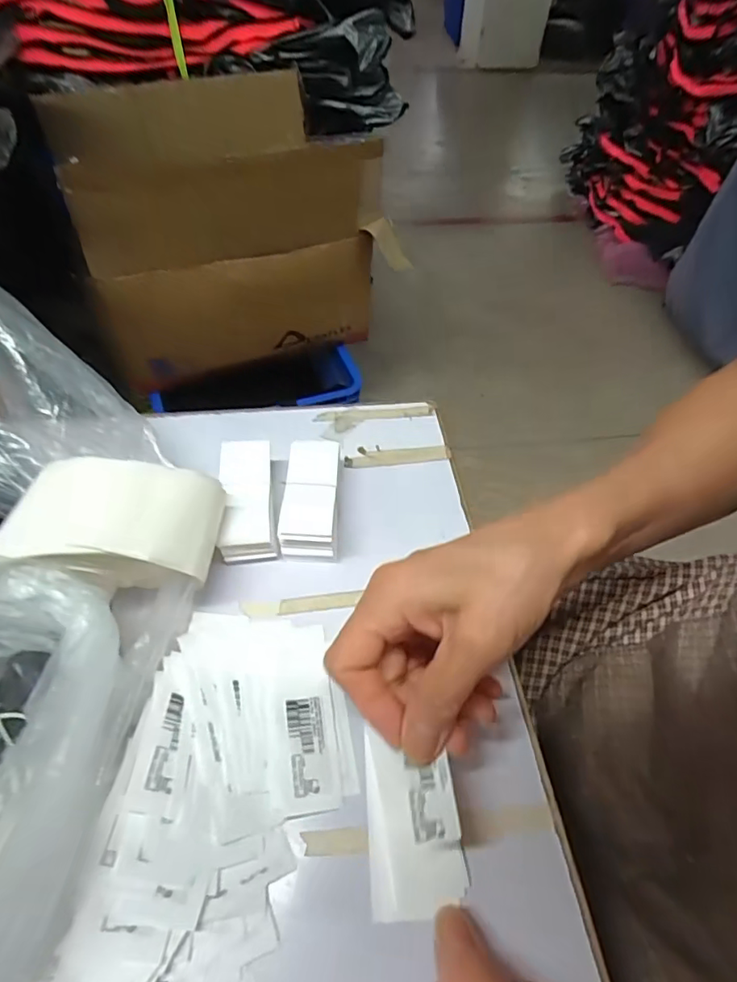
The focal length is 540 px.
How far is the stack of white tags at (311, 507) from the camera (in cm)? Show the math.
Endpoints: (311, 440), (305, 558)
True size ~ 7.4 cm
Size in the image = sqrt((311 - 305)**2 + (558 - 440)**2) = 118 px
Distance from the camera = focal length * true size / size in the image = 540 * 7.4 / 118 = 33.9 cm
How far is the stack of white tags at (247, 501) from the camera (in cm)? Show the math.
Endpoints: (239, 441), (248, 562)
True size ~ 7.6 cm
Size in the image = sqrt((248 - 239)**2 + (562 - 441)**2) = 121 px
Distance from the camera = focal length * true size / size in the image = 540 * 7.6 / 121 = 33.9 cm
